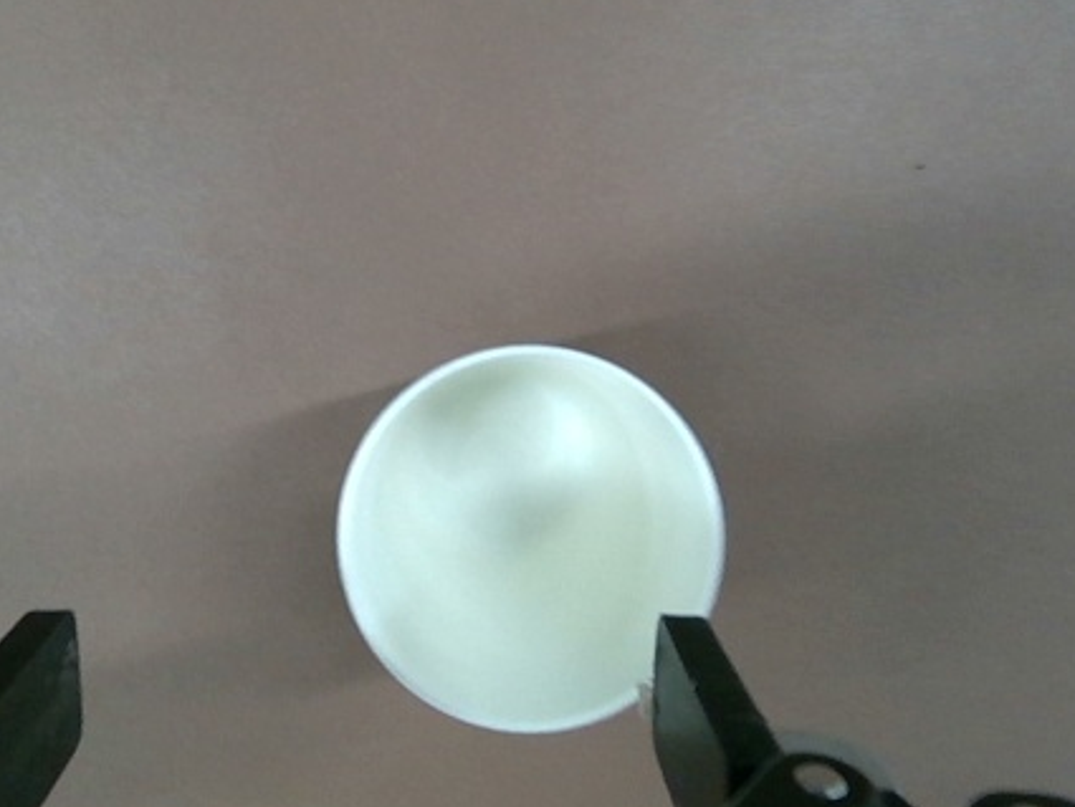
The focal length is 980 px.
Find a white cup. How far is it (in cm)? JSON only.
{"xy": [529, 502], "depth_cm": 26.9}
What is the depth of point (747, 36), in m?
0.273
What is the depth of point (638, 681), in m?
0.194
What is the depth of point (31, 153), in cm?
27.0
